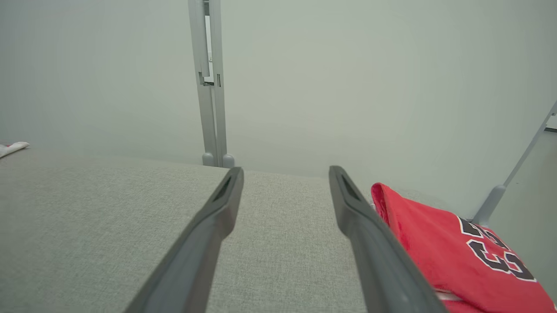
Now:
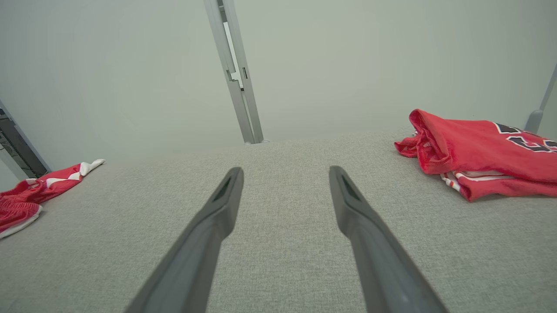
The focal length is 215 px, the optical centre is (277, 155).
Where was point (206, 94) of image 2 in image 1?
[171, 91]
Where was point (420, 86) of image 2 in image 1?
[395, 137]
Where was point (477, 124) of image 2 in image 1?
[439, 215]
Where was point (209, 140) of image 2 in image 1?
[166, 140]
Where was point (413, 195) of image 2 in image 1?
[348, 300]
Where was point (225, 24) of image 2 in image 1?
[207, 18]
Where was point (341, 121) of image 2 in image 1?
[310, 153]
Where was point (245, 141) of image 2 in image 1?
[206, 151]
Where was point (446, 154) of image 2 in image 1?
hidden
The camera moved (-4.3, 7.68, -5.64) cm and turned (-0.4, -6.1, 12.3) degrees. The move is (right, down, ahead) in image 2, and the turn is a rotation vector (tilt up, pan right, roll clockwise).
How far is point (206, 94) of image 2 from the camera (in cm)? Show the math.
Match in image 1: (171, 91)
Lens distortion: small
Without the rotation = (171, 91) rotated by (0.4, 6.1, -12.3) degrees = (187, 113)
Shift in x = 187 - 206 = -19 px
Pixels from centre = 187 - 277 = -90 px
Depth = (focal length * move right - pixels from centre * move ahead) / shift = (215 * (-4.3) - (-90) * (-5.64)) / (-19) = (-924.5 - 507.6) / (-19) = -1432.1 / (-19) = 75.4 cm
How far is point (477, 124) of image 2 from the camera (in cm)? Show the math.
Match in image 1: (439, 215)
Lens distortion: small
Without the rotation = (439, 215) rotated by (0.4, 6.1, -12.3) degrees = (488, 177)
Shift in y = 177 - 124 = 53 px
Pixels from centre = 177 - 155 = 22 px
Depth = (focal length * move down - pixels from centre * move ahead) / shift = (215 * 7.68 - 22 * (-5.64)) / 53 = (1651.2 - (-124.08)) / 53 = 1775.28 / 53 = 33.5 cm
